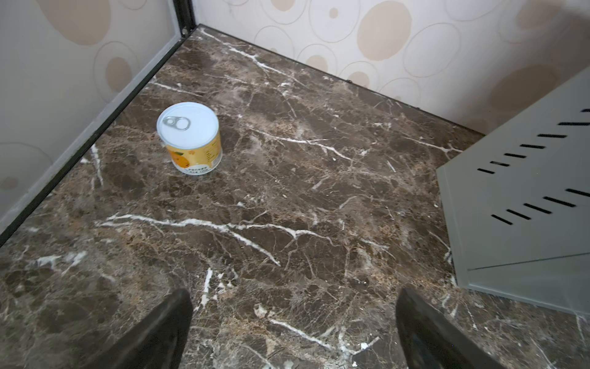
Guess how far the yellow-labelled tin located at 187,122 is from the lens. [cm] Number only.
27.9
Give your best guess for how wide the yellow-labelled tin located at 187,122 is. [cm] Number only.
7.1
